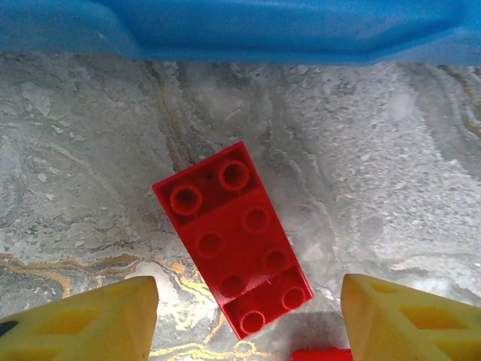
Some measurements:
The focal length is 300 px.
the red rectangular plastic brick seen at column 216, row 202 width (real) ... 0.031 m
nearer the camera, the bright blue three-bin tray or the red rectangular plastic brick seen at column 216, row 202 ... the bright blue three-bin tray
